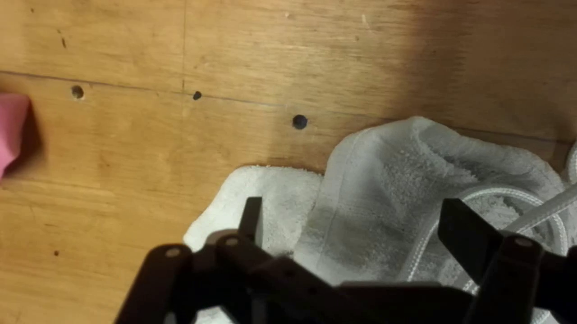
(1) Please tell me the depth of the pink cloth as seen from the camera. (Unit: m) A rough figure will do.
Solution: 0.23
